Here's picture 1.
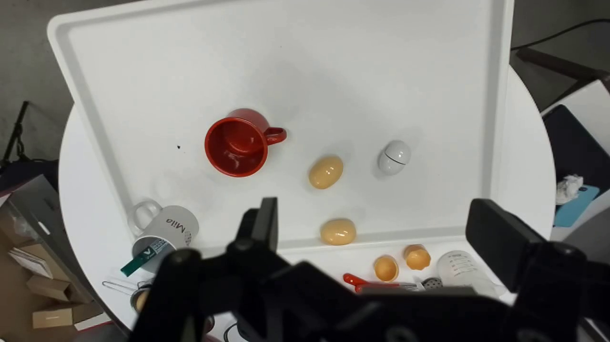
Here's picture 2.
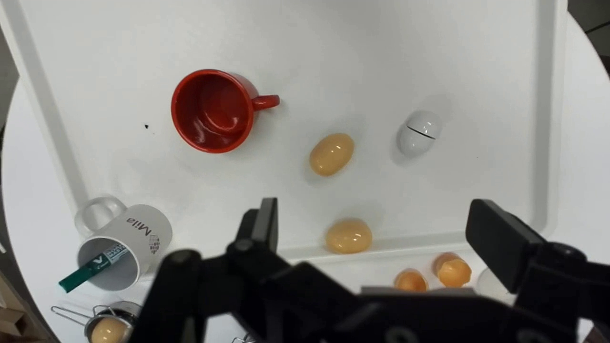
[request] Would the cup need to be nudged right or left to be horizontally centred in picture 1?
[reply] right
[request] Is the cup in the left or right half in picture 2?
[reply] left
